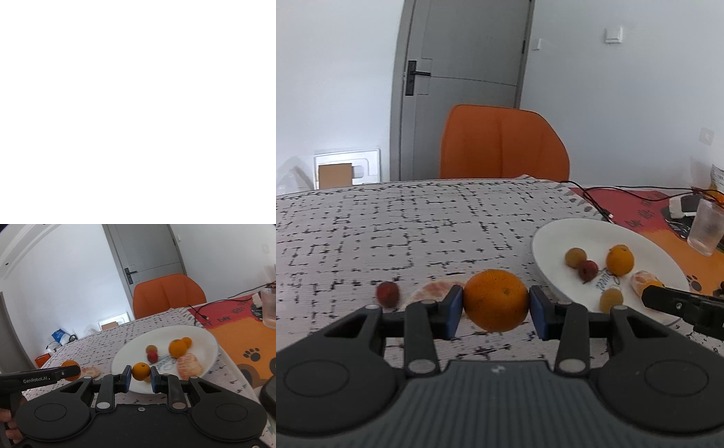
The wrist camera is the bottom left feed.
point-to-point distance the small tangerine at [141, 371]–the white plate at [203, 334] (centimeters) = 17.8
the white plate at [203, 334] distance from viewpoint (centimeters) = 24.2
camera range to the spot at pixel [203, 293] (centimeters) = 72.1
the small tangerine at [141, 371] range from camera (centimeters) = 12.4
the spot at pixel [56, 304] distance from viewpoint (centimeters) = 169.6
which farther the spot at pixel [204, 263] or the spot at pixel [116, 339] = spot at pixel [204, 263]
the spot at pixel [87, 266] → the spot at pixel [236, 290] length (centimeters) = 177.3
